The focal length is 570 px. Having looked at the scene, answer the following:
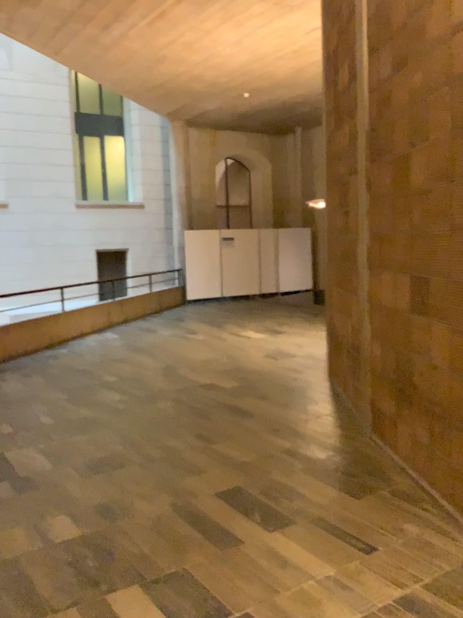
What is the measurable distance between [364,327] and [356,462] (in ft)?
3.50

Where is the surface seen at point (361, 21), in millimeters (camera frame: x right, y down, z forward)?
(958, -2109, 4140)

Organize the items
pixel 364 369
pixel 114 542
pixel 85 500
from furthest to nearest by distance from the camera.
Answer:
pixel 364 369 > pixel 85 500 > pixel 114 542

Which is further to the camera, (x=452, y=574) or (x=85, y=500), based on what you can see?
(x=85, y=500)

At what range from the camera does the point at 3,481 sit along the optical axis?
3819 mm

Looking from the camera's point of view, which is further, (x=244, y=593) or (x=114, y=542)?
(x=114, y=542)

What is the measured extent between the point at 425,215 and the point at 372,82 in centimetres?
134

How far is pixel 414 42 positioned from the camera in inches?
129

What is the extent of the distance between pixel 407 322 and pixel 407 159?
3.29ft

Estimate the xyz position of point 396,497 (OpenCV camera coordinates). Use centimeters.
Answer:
(98, 111, 341)

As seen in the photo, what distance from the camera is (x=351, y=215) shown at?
181 inches

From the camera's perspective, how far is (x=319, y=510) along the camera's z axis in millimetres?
3291

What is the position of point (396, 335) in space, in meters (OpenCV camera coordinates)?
(1.10, 0.17, 3.81)

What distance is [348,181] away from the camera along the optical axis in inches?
179

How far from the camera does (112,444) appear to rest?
4.46 metres

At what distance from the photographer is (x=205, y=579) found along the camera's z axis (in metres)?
2.66

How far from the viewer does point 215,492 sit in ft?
11.7

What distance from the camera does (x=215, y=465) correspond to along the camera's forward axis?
157 inches

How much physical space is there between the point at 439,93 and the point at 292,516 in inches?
96.2

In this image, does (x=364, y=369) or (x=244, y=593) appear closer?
(x=244, y=593)

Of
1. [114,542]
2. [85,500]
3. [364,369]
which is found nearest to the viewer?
[114,542]

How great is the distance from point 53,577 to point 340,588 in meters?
1.34

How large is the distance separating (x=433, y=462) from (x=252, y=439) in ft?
5.08
